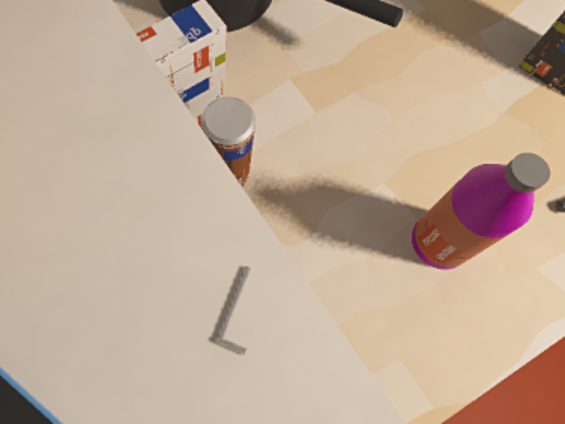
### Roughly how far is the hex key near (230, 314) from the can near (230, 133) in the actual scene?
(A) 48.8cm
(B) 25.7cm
(B)

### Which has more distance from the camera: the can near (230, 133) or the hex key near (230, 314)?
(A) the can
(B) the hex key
(A)

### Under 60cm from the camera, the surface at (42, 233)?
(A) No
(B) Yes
(B)

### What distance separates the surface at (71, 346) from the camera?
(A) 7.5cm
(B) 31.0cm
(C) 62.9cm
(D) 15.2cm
(B)

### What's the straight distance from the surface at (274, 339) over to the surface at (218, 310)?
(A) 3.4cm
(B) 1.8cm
(A)

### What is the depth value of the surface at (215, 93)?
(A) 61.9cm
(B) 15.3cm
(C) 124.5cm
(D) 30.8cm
(A)

